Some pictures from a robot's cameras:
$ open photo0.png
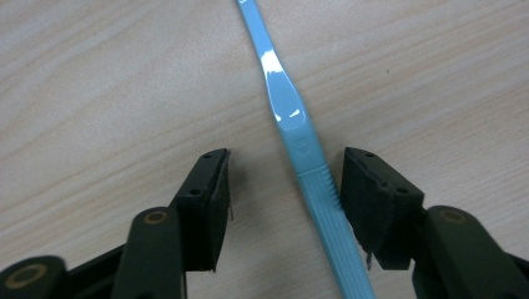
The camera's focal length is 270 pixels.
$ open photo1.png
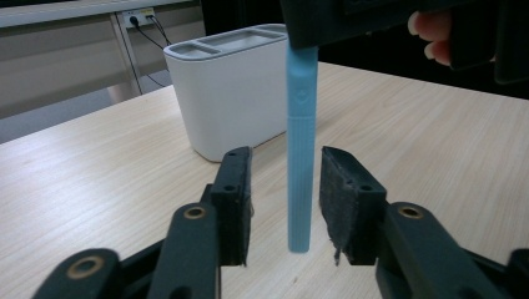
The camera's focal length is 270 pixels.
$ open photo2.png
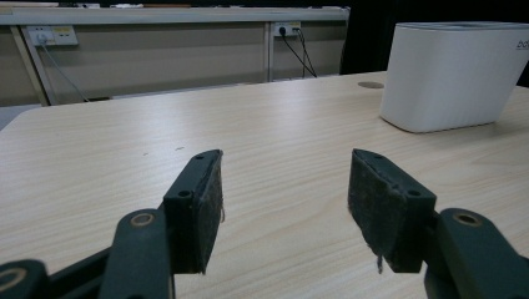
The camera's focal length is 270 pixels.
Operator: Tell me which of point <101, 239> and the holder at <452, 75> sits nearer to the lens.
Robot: point <101, 239>
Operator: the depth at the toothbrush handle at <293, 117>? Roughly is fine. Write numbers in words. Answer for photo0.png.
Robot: ten centimetres
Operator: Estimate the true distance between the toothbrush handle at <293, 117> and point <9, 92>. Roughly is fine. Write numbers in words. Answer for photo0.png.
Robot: eleven centimetres
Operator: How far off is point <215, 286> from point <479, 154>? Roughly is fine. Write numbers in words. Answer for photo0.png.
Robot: twelve centimetres
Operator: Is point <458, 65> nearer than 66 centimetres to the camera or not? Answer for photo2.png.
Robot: yes
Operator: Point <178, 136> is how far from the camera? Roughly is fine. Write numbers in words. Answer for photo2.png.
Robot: twenty-nine centimetres
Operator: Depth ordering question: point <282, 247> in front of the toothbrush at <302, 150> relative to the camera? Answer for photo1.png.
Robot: no
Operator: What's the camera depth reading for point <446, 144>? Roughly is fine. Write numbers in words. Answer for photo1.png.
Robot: thirty centimetres
